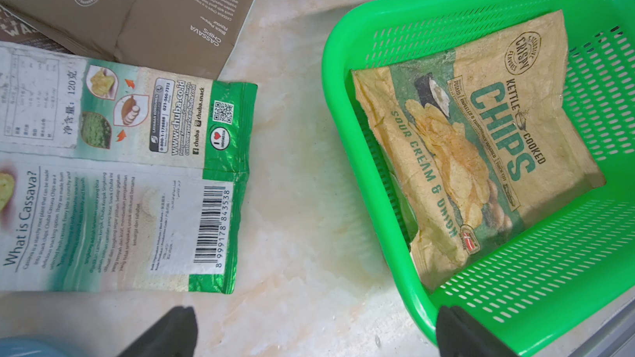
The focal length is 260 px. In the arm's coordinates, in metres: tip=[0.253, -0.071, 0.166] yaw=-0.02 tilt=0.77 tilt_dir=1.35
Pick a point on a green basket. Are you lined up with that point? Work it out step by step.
Green basket: pixel (571, 264)
Where the gripper would land if it went straight down: (275, 269)
Gap right in the picture ~ 0.247 m
Gap up in the picture ~ 0.006 m
Picture right, in the arm's axes = (cos(yaw), sin(yaw)) = (cos(-0.02), sin(-0.02)) = (1.000, -0.020)
Picture up, in the arm's axes = (-sin(yaw), cos(yaw)) = (0.020, 1.000)
Move = gap right * picture right + gap up * picture up = 0.247 * (1.000, -0.020) + 0.006 * (0.020, 1.000) = (0.247, 0.001) m
Target = tip + move = (0.253, -0.071) + (0.247, 0.001) = (0.500, -0.070) m
Distance to move = sqrt(0.247**2 + 0.001**2) = 0.247 m
Lined up (within 0.02 m)? 0.247 >= 0.02, so no
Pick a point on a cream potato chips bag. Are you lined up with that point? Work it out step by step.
Cream potato chips bag: pixel (488, 155)
Where the gripper would land if it went straight down: (275, 269)
Gap right in the picture ~ 0.222 m
Gap up in the picture ~ 0.107 m
Picture right, in the arm's axes = (cos(yaw), sin(yaw)) = (cos(-0.02), sin(-0.02)) = (1.000, -0.020)
Picture up, in the arm's axes = (-sin(yaw), cos(yaw)) = (0.020, 1.000)
Move = gap right * picture right + gap up * picture up = 0.222 * (1.000, -0.020) + 0.107 * (0.020, 1.000) = (0.224, 0.103) m
Target = tip + move = (0.253, -0.071) + (0.224, 0.103) = (0.477, 0.032) m
Distance to move = sqrt(0.224**2 + 0.103**2) = 0.247 m
Lined up (within 0.02 m)? 0.247 >= 0.02, so no
